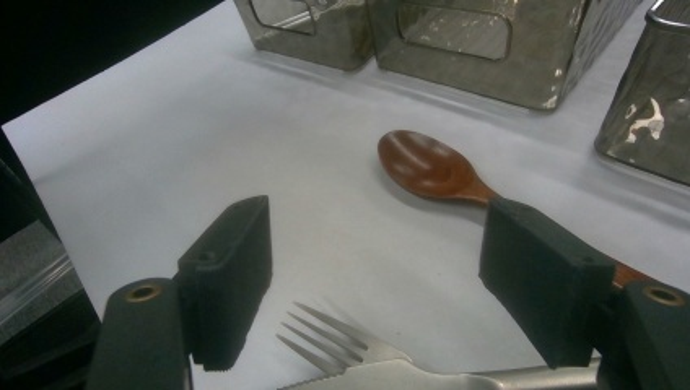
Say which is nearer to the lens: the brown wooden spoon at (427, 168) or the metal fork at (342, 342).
the metal fork
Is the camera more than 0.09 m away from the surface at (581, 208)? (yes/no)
yes
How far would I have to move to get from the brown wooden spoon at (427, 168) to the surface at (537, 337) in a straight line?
0.134 m
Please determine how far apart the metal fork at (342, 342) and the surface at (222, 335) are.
0.109 m
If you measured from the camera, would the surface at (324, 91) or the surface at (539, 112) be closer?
the surface at (539, 112)
